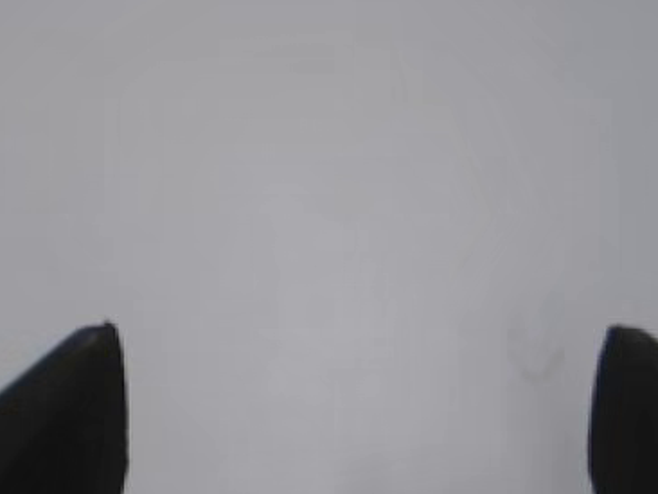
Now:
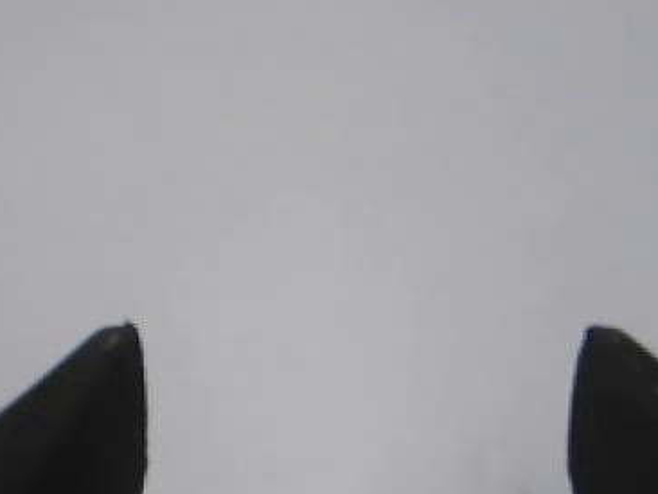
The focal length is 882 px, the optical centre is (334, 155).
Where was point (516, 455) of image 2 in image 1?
[542, 312]
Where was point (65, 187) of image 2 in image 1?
[122, 14]
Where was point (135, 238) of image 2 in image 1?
[188, 69]
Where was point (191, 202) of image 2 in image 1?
[246, 41]
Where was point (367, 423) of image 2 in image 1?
[399, 266]
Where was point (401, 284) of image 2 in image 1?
[447, 142]
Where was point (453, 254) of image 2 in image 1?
[503, 119]
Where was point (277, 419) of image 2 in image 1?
[311, 253]
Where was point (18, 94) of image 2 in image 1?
out of view
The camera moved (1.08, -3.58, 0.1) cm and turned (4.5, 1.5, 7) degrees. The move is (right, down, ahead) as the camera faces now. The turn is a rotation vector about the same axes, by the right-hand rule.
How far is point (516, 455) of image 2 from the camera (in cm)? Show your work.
In image 1: (542, 312)
Lens distortion: small
Without the rotation = (542, 312) rotated by (-4.5, -1.5, -7) degrees = (543, 358)
Parallax in y = 358 - 455 = -97 px
Pixels from centre = 358 - 155 = 203 px
Depth = (focal length * move down - pixels from centre * move ahead) / parallax = (882 * (-3.58) - 203 * 0.1) / (-97) = (-3157.56 - 20.3) / (-97) = -3177.86 / (-97) = 32.8 cm
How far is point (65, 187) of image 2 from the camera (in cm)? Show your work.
In image 1: (122, 14)
Lens distortion: small
Without the rotation = (122, 14) rotated by (-4.5, -1.5, -7) degrees = (88, 112)
Parallax in y = 112 - 187 = -75 px
Pixels from centre = 112 - 155 = -43 px
Depth = (focal length * move down - pixels from centre * move ahead) / parallax = (882 * (-3.58) - (-43) * 0.1) / (-75) = (-3157.56 - (-4.3)) / (-75) = -3153.26 / (-75) = 42.0 cm
